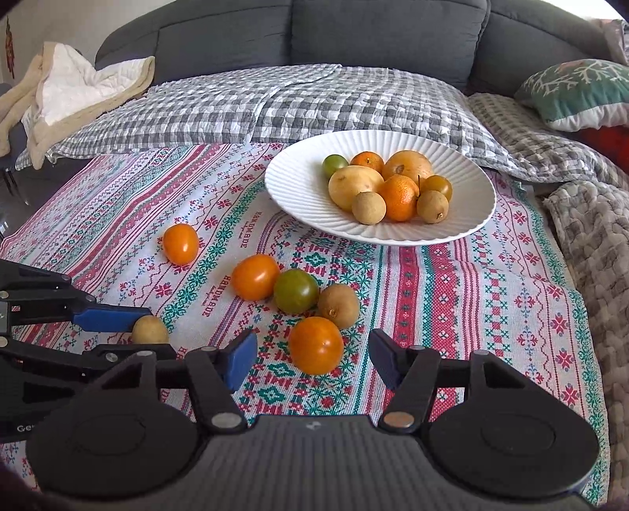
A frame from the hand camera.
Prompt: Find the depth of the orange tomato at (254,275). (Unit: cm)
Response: 19.5 centimetres

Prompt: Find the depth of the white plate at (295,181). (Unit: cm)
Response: 26.5 centimetres

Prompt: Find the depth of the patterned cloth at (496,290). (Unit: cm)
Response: 18.4 centimetres

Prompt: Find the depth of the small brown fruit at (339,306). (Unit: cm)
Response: 17.5 centimetres

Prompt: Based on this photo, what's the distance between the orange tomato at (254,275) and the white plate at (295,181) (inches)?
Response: 4.5 inches

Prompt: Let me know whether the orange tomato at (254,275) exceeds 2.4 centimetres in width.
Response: Yes

